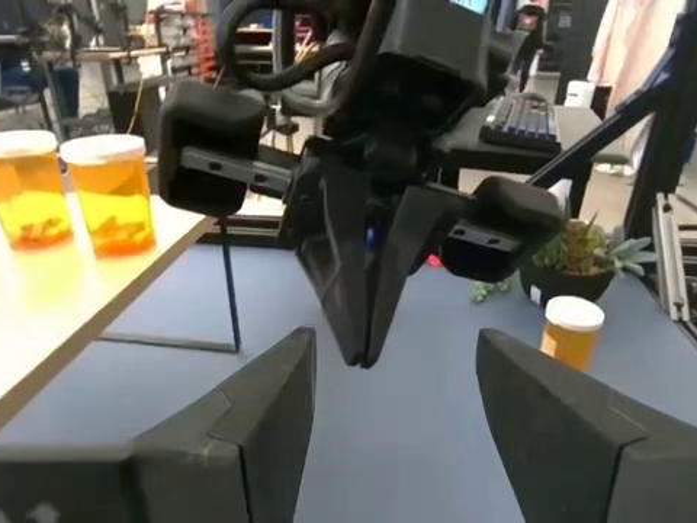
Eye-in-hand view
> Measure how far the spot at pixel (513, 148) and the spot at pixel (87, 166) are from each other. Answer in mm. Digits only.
826
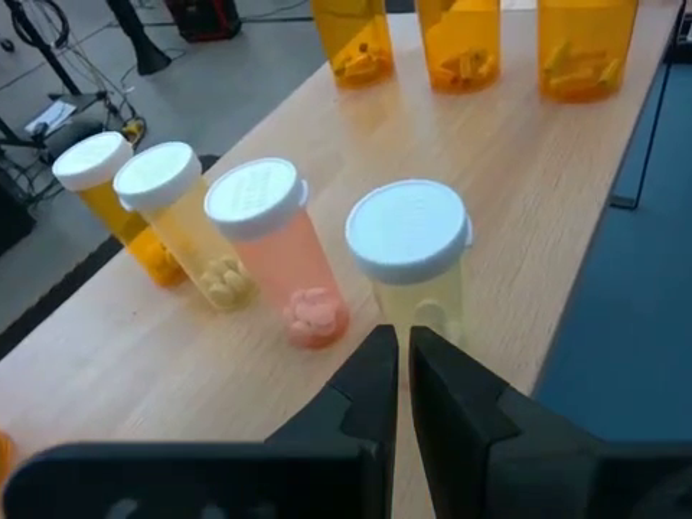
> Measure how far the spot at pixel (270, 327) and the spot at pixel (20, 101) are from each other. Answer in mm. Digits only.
3879
